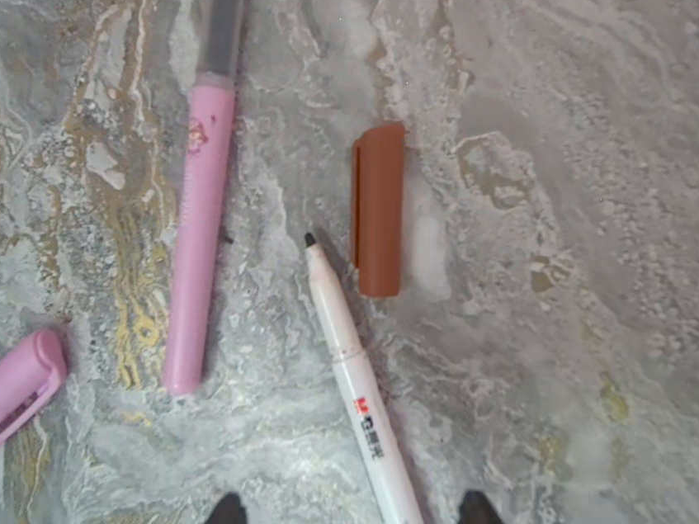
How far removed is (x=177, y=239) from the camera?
15.5 centimetres

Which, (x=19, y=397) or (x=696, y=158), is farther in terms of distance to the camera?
(x=19, y=397)

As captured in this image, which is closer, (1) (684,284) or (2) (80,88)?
(1) (684,284)

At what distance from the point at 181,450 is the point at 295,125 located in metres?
0.094

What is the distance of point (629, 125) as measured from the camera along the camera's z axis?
14.2cm

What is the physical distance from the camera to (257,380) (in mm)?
162

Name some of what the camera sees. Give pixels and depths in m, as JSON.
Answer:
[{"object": "dark-tipped white pen", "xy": [366, 412], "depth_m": 0.148}]

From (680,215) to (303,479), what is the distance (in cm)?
12.1

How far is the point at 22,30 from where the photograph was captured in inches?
6.57

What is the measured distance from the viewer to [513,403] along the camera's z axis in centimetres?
15.2

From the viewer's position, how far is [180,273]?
0.155 metres

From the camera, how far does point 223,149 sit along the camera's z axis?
0.153 metres

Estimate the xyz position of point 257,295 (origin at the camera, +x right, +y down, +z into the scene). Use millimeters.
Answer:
(-26, 8, 161)

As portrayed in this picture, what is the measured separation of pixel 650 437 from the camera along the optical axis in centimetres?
14.7

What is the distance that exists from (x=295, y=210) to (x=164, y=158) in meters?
0.043

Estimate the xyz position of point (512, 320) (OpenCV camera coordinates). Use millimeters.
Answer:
(43, 14, 150)
